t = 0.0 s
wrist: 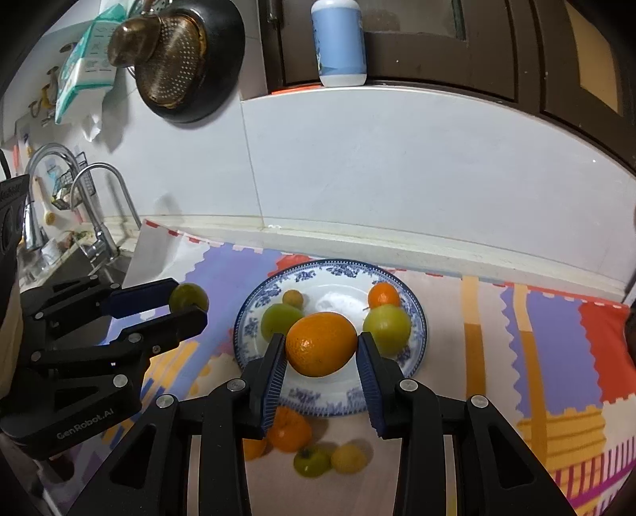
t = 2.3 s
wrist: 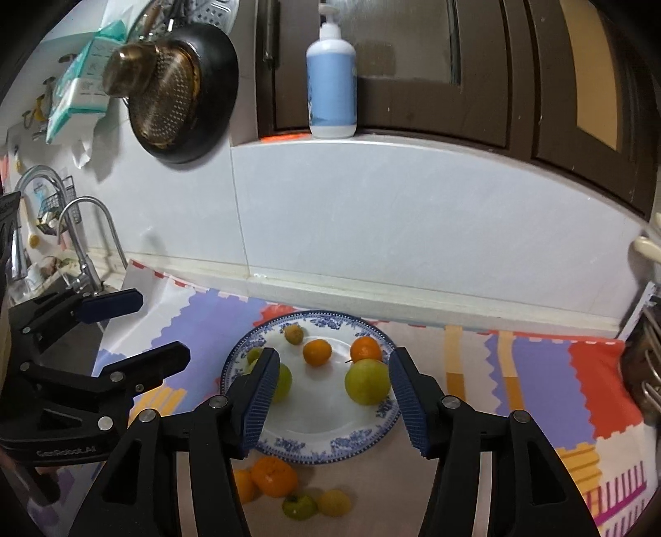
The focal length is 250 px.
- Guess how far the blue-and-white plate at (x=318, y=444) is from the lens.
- Its depth is about 21.3 centimeters.
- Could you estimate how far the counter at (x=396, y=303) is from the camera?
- 34.4 centimeters.
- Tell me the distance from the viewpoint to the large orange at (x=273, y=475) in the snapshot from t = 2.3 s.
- It's about 16.1 centimeters away.
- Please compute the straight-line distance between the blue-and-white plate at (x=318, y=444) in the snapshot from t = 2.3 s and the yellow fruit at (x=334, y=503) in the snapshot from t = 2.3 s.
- That's roughly 6.7 centimeters.
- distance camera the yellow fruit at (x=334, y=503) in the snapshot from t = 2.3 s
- Roughly 15.4 centimeters.
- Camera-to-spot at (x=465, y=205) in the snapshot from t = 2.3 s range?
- Depth: 26.0 centimeters.
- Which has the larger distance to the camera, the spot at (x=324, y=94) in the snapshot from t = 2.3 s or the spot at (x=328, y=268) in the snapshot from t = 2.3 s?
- The spot at (x=328, y=268) in the snapshot from t = 2.3 s, by depth.
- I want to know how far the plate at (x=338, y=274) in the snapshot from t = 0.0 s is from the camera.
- Maybe 33.8 centimeters.
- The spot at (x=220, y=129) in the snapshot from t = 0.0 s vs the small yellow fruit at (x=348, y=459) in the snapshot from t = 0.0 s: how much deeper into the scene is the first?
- About 14.1 centimeters further away.
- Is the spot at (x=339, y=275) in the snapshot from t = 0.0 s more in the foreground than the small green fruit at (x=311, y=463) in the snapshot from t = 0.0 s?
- no
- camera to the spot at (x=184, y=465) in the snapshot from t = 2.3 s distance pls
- 18.2 centimeters.
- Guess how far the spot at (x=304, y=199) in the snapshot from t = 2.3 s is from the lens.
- I'd say 30.8 centimeters.
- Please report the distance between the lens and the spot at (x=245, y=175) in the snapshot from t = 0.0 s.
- That's 33.7 centimeters.
